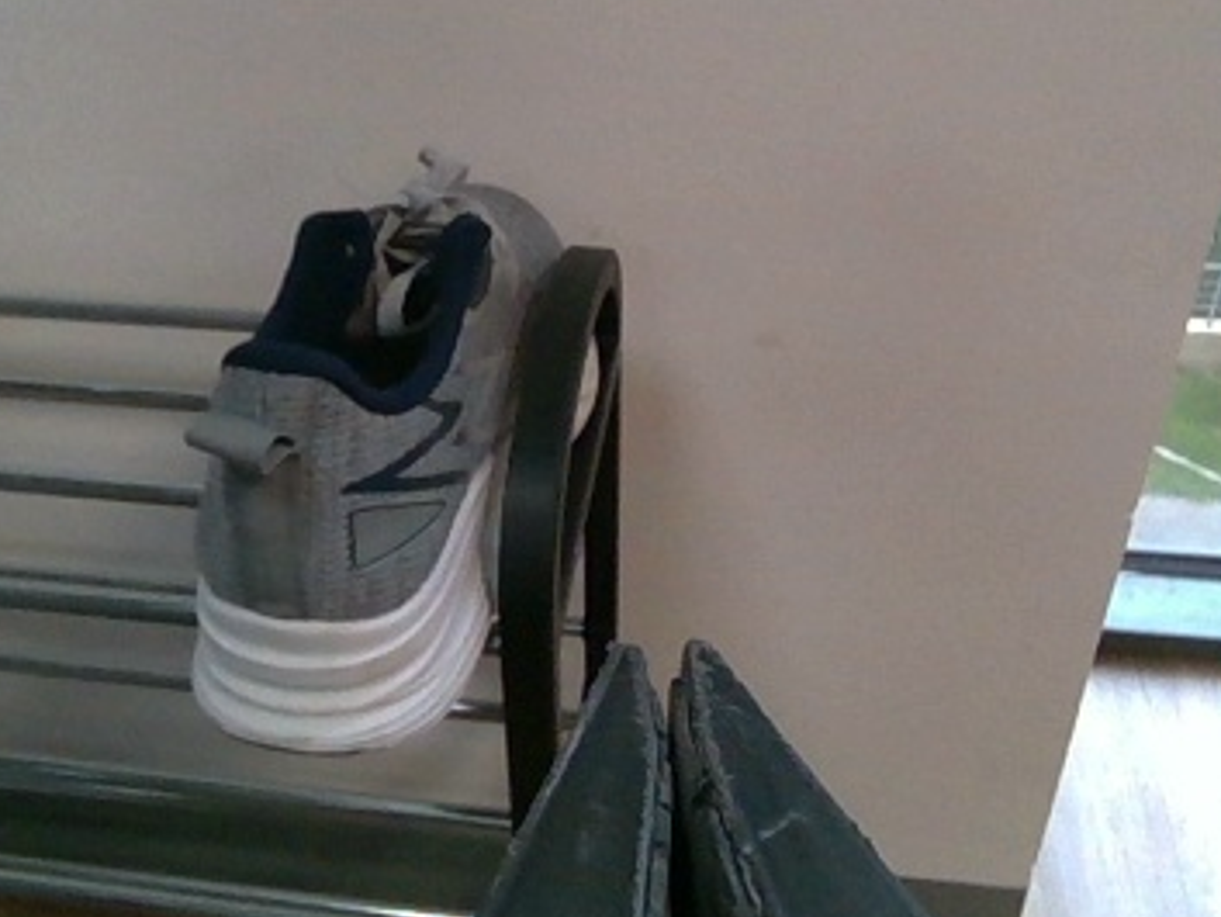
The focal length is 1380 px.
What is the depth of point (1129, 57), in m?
0.52
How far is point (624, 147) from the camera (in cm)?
56.0
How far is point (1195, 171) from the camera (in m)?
0.54
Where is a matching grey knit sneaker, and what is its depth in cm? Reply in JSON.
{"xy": [351, 430], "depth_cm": 35.2}
